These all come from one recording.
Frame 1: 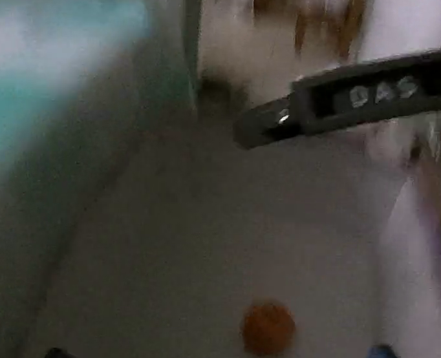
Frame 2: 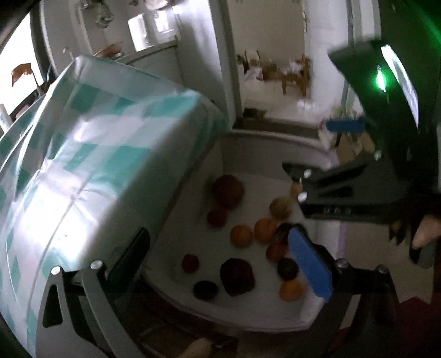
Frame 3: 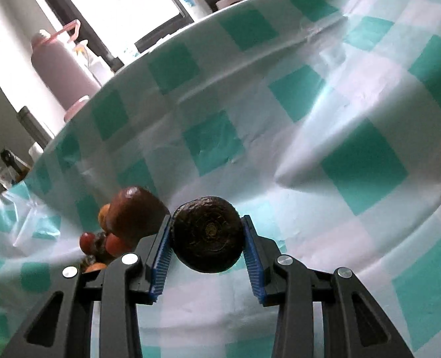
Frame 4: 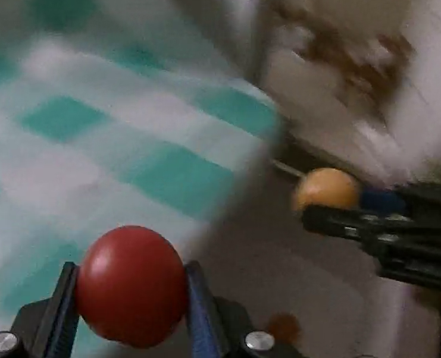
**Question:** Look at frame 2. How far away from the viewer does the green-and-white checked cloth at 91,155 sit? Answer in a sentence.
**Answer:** Its depth is about 164 mm.

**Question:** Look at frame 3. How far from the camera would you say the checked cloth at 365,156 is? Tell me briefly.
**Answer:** Depth: 127 mm.

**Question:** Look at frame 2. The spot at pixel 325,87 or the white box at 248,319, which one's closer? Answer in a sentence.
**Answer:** I'd say the white box at 248,319.

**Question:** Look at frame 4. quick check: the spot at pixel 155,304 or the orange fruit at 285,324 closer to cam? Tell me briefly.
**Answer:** Closer: the spot at pixel 155,304

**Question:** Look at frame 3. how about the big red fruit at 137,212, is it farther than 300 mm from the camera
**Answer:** No.

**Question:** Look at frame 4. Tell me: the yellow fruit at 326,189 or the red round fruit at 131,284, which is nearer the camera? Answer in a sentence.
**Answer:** That would be the red round fruit.

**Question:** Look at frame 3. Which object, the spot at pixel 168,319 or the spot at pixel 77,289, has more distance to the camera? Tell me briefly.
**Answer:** The spot at pixel 168,319.

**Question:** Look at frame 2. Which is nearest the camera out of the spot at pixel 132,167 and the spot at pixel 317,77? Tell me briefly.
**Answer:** Looks like the spot at pixel 132,167.

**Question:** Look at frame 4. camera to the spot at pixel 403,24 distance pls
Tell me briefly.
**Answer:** Roughly 2149 mm.

